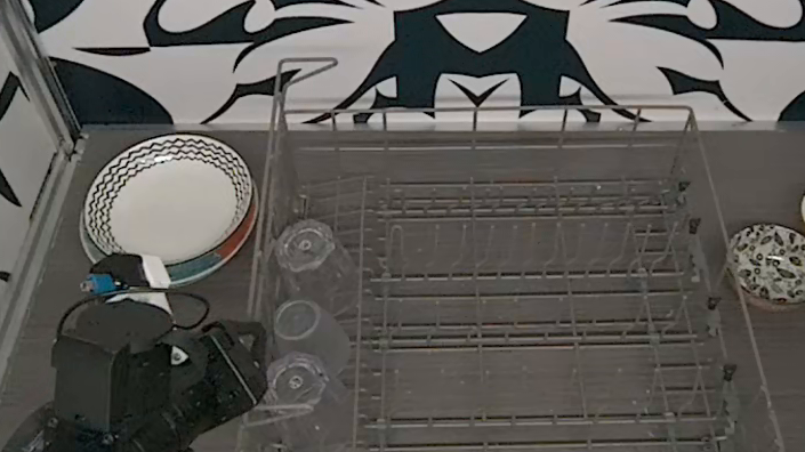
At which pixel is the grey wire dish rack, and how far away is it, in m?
(476, 308), 1.000 m
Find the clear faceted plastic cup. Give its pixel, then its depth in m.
(404, 400), 0.987 m
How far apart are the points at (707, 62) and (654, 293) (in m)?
0.373
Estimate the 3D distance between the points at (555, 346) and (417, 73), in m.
0.454
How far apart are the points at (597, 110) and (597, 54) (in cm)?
10.0
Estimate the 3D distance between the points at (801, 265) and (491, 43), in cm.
48.6
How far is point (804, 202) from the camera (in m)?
1.080
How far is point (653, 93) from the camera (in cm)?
123.0
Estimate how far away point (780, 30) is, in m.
1.178
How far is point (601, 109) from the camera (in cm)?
126.1
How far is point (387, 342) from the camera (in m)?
0.960
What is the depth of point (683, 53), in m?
1.186
